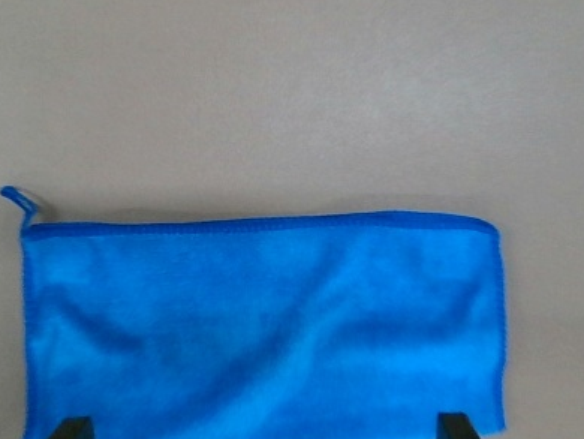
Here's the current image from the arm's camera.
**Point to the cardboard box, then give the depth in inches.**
I don't see a cardboard box.

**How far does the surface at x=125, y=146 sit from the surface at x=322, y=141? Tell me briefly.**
My estimate is 4.6 inches.

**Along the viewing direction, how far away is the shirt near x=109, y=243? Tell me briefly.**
I can't find the shirt in this picture.

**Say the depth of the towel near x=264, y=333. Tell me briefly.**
Roughly 13.9 inches from the viewpoint.

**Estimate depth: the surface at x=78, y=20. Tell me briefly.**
I'd estimate 13.3 inches.

